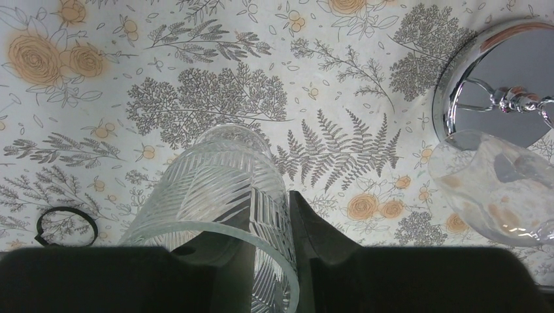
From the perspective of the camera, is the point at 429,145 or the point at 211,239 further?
the point at 429,145

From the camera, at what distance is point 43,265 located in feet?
0.106

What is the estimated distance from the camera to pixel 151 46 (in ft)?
0.815

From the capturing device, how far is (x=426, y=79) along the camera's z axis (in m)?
0.289

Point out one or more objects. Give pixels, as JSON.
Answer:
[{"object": "wine glass", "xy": [221, 188]}, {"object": "small black ring", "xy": [65, 225]}]

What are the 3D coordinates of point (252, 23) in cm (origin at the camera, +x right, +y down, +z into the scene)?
(-2.3, -12.1, 24.9)

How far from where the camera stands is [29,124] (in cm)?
26.5

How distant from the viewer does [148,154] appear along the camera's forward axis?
0.291m

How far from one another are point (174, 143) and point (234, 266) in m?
0.238

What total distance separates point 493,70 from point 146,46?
0.331 meters

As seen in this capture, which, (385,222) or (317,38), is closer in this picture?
(317,38)

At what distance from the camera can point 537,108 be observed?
267mm

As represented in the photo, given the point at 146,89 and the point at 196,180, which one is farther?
the point at 146,89

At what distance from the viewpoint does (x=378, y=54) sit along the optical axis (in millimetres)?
273

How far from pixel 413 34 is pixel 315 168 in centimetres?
16.6

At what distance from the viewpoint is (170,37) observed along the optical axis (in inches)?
9.72

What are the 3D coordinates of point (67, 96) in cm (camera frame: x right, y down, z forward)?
(-19.6, -5.9, 25.8)

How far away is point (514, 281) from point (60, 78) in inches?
12.83
